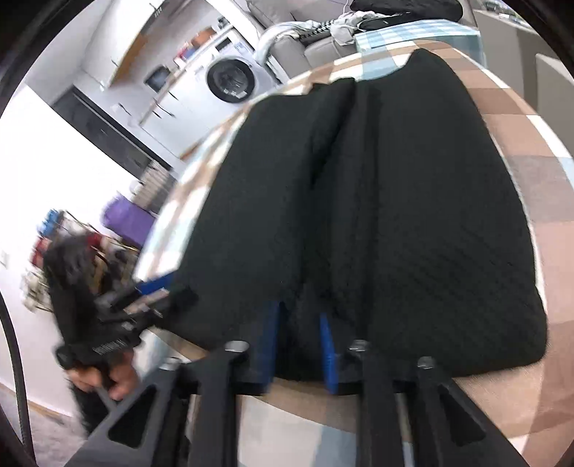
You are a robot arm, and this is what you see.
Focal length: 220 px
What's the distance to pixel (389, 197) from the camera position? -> About 143 mm.
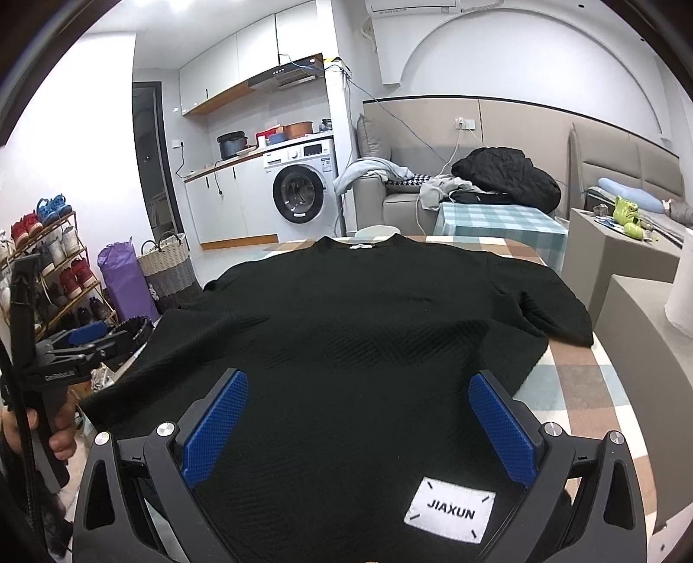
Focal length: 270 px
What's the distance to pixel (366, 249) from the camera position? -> About 583 mm.
